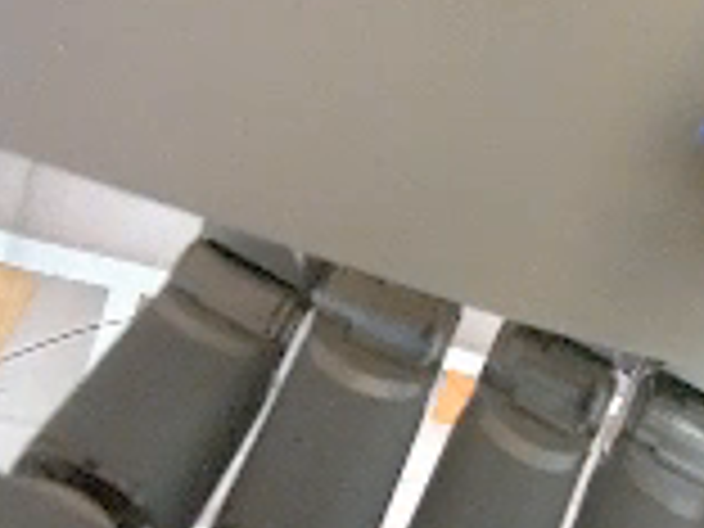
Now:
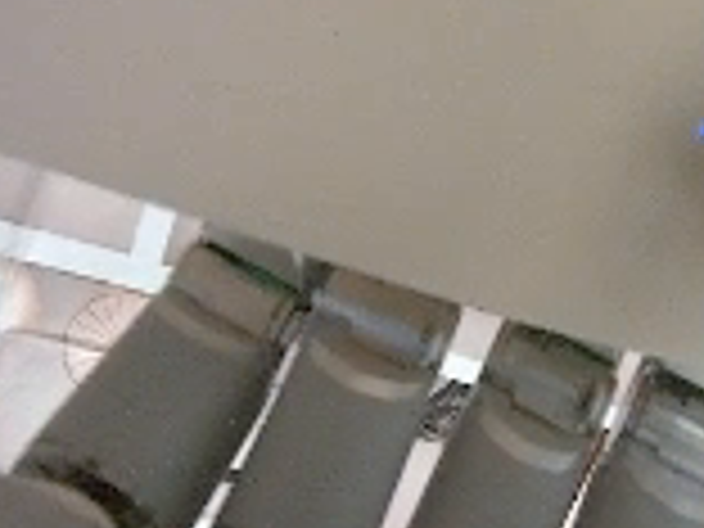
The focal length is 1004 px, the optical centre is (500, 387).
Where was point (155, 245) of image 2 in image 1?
hidden
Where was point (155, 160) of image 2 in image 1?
moved
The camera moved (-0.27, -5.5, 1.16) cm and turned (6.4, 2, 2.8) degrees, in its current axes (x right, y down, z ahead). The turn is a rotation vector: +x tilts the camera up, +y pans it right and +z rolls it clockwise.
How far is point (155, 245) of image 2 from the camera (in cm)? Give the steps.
Same point in image 1: hidden, so can't triangulate
Depth by eye ≈ 58.3 cm
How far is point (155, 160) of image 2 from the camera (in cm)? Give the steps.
Same point in image 1: it moved, so can't triangulate
Depth by eye ≈ 11.7 cm
